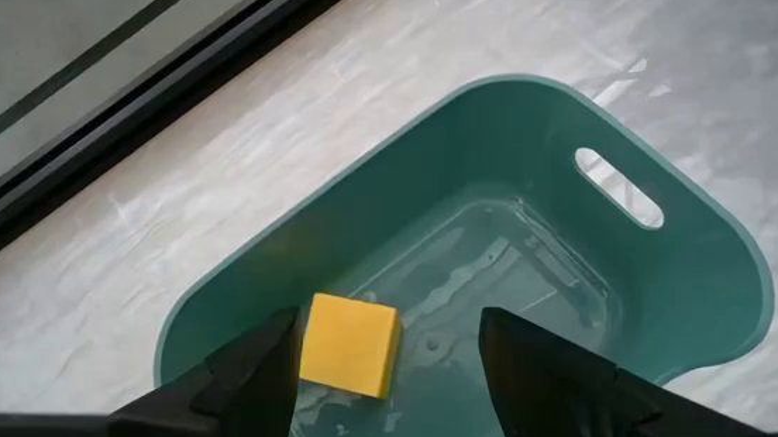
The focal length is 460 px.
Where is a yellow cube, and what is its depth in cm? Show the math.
Pixel: (350, 344)
Edge pixels: (340, 389), (358, 300)
Span in the image = sqrt((358 - 340)^2 + (389 - 300)^2) = 91 px
Physical span ≈ 3.0 cm
Distance from the camera = focal length * physical span / span in the image = 460 * 3.0 / 91 = 15.2 cm
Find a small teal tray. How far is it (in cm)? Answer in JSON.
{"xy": [670, 275], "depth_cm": 14.1}
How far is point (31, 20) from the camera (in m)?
1.581
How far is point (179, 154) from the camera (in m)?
0.238
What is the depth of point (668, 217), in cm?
13.3
